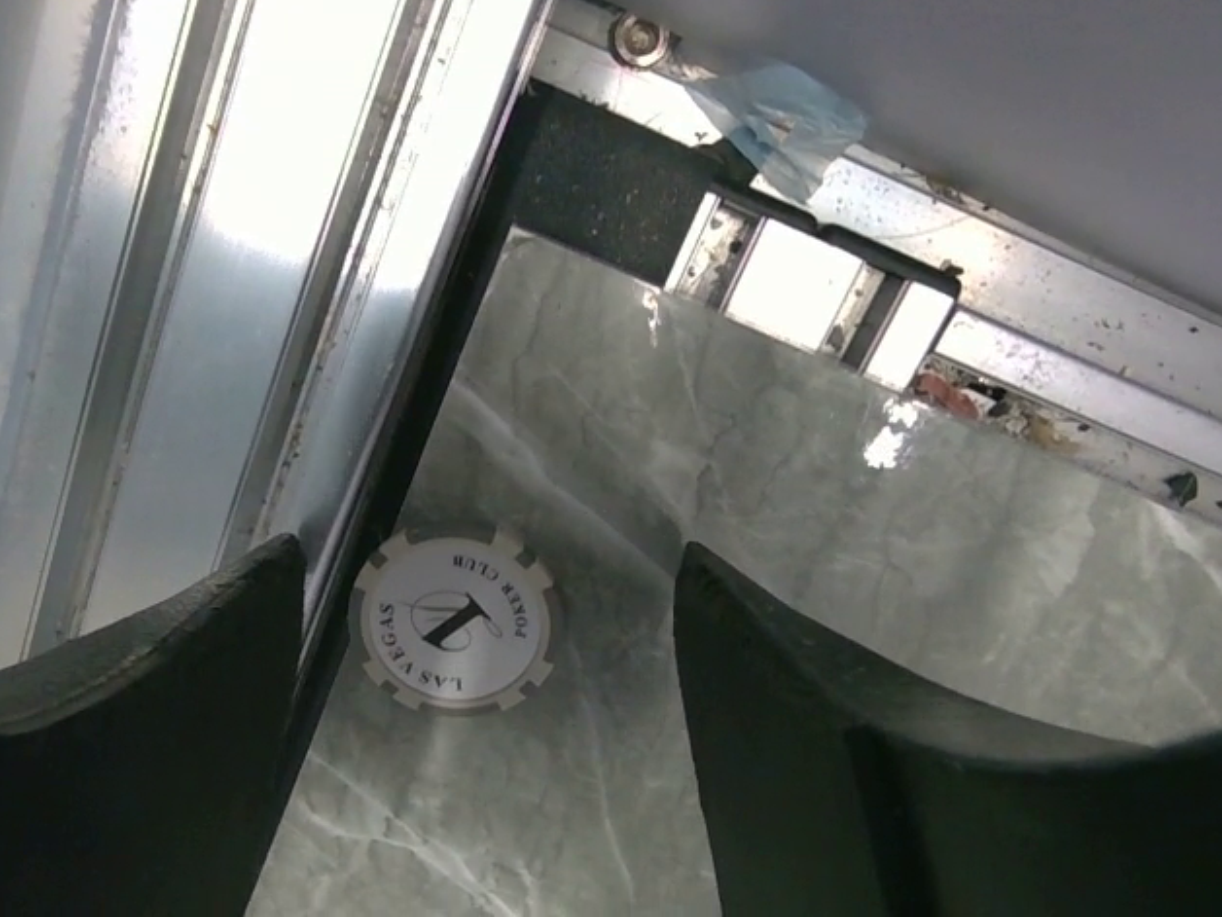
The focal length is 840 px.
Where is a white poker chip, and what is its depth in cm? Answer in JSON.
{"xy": [454, 604], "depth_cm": 15.7}
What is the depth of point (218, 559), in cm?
15.5
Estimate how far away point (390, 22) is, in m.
0.128
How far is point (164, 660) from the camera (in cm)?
8.9
